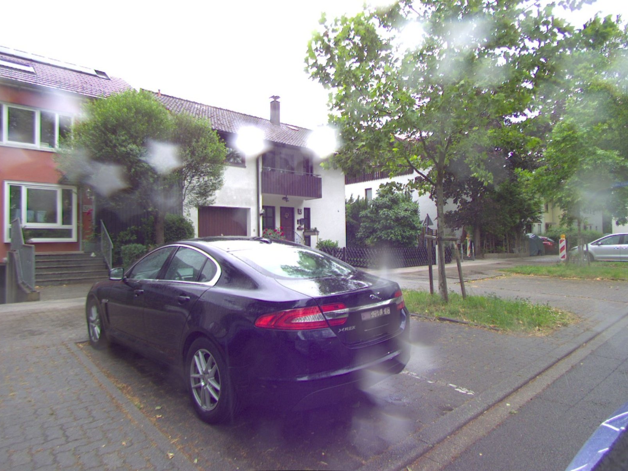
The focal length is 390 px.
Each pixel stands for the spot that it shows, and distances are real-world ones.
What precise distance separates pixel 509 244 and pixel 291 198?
53.1 ft

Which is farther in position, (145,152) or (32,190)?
(32,190)

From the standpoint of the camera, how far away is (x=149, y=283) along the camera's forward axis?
14.5 feet

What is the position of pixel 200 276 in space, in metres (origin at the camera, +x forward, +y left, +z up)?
(3.60, 1.06, -0.37)

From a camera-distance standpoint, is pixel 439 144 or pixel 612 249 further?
pixel 612 249

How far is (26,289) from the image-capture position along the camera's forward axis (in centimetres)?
876

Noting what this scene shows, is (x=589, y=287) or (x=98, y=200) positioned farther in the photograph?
(x=98, y=200)

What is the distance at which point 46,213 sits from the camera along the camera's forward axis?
45.8 feet

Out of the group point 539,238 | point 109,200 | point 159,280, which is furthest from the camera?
point 539,238

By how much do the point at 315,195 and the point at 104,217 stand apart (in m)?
9.71

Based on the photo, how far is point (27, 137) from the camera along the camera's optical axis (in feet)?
55.2

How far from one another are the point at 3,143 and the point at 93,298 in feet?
38.8

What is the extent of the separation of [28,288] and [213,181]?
5906mm

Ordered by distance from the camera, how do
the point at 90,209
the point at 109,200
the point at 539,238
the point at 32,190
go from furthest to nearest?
the point at 539,238 > the point at 32,190 > the point at 90,209 > the point at 109,200

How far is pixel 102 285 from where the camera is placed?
16.1 ft

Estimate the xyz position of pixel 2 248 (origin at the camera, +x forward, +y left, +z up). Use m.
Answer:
(13.12, 10.77, -0.43)

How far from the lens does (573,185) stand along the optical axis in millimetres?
14652

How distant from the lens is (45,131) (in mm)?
16928

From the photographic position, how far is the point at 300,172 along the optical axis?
67.9 ft

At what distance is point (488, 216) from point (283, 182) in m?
14.1

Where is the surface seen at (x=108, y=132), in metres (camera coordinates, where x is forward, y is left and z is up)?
(10.69, 5.75, 2.77)

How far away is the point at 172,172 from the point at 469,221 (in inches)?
766

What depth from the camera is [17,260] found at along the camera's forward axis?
10.9 meters
